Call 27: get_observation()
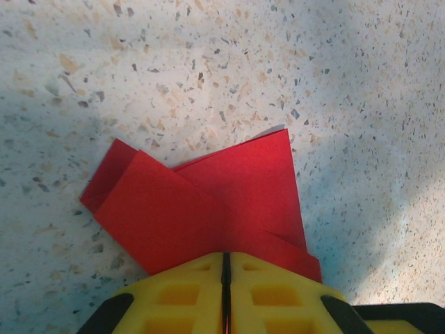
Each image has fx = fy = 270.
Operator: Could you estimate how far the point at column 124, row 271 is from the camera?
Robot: Somewhere near 7.6 centimeters.
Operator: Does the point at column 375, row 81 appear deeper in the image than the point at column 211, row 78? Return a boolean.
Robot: True
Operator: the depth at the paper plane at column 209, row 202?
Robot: That's 8.4 centimeters.
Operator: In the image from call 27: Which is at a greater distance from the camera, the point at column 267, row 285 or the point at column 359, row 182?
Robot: The point at column 359, row 182 lies farther out.
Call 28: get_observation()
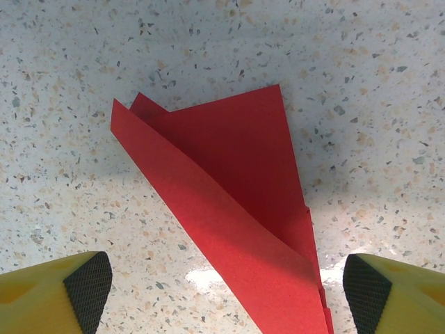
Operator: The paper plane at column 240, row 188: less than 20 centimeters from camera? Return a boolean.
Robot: True
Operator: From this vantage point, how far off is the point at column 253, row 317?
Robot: The depth is 13.3 centimeters.
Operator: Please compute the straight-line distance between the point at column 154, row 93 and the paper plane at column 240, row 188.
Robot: About 5.9 centimeters.
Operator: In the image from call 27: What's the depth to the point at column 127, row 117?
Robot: Maybe 7.3 centimeters.
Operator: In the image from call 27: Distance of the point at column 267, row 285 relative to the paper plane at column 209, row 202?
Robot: It's about 2.9 centimeters.
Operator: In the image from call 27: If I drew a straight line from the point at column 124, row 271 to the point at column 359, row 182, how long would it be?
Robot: 12.1 centimeters or so.
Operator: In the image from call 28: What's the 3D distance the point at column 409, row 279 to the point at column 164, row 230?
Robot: Best guess: 10.3 centimeters.
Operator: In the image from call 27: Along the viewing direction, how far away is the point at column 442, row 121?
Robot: Estimated at 20.0 centimeters.
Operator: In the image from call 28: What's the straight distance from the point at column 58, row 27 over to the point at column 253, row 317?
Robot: Estimated: 16.6 centimeters.
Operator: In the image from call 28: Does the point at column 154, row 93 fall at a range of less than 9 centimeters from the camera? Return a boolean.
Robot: False
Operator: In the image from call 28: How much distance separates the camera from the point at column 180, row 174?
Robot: The camera is 12.1 centimeters from the point at column 180, row 174.
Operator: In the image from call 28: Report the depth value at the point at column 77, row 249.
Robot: The camera is 14.6 centimeters from the point at column 77, row 249.
